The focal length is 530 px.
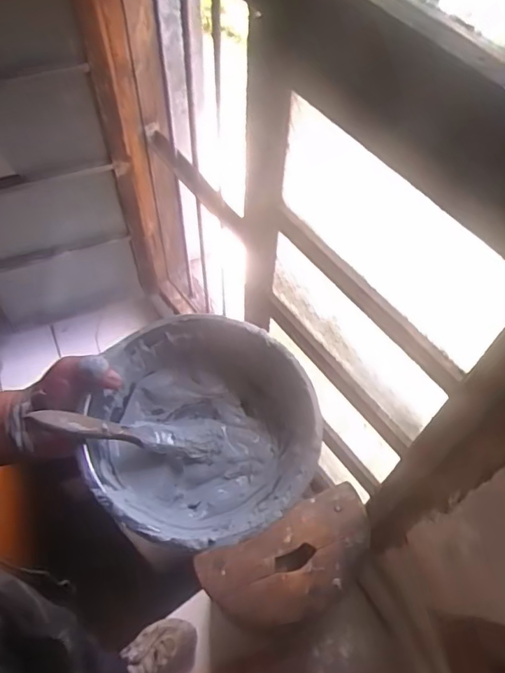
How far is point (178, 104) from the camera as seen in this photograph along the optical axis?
3.912ft

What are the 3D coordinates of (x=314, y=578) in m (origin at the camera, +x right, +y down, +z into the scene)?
(0.102, 0.397, 0.873)

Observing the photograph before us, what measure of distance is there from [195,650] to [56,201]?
97.4 centimetres

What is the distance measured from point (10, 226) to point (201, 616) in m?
0.935

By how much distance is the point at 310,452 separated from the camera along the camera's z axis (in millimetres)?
449

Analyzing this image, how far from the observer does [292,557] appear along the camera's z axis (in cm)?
88.9

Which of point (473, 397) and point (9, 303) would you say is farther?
point (9, 303)

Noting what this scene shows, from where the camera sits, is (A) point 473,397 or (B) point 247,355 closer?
(B) point 247,355

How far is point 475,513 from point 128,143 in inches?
37.96

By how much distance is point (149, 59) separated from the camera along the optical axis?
1.047m

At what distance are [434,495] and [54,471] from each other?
52.46 inches

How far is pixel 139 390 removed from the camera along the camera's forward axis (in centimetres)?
50.8

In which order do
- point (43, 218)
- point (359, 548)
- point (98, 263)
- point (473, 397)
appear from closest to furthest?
1. point (473, 397)
2. point (359, 548)
3. point (43, 218)
4. point (98, 263)

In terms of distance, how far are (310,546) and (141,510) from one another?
0.548 m

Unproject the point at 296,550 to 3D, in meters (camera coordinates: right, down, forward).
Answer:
(0.074, 0.360, 0.896)

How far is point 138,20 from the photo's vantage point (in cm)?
97.2

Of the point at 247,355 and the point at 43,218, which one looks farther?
the point at 43,218

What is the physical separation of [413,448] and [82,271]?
2.991 ft

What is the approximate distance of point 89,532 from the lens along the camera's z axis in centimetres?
165.8

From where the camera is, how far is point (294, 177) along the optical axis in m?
0.725

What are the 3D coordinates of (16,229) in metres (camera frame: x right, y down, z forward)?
(-0.518, -0.234, 1.168)

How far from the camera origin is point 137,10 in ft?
3.116

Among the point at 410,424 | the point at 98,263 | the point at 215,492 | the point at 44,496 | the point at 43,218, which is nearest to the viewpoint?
the point at 215,492
